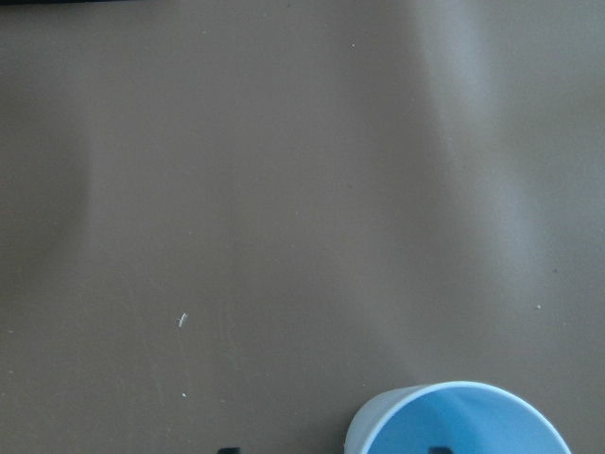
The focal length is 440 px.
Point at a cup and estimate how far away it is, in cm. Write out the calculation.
Position in the image: (462, 421)
Endpoints: (354, 417), (545, 417)
Size in the image = 545 − 354 = 191 px
True size ≈ 9.8 cm
Distance from the camera = focal length × true size / size in the image = 440 × 9.8 / 191 = 22.6 cm
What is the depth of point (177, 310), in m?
0.23
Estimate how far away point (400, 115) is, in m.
0.27
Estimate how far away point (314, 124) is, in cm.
26.3
